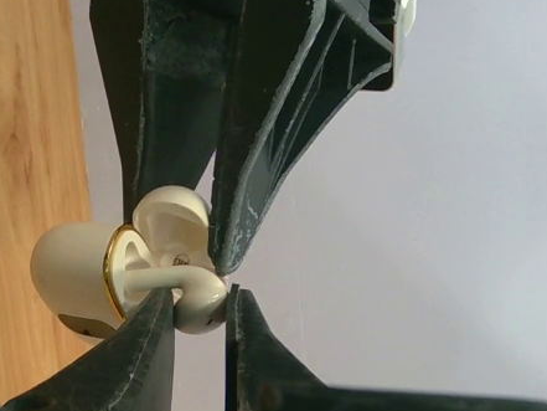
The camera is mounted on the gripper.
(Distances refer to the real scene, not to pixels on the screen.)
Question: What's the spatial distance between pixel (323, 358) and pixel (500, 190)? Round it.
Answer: Just about 10 inches.

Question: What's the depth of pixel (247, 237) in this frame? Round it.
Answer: Around 6 inches.

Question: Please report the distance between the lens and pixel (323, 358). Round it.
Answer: It's 23 inches away.

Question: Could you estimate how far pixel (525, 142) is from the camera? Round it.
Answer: About 23 inches from the camera.

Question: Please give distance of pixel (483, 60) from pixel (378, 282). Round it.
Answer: Around 10 inches.

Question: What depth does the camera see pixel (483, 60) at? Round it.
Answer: It's about 23 inches away.

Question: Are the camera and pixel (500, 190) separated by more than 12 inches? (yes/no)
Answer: Yes.

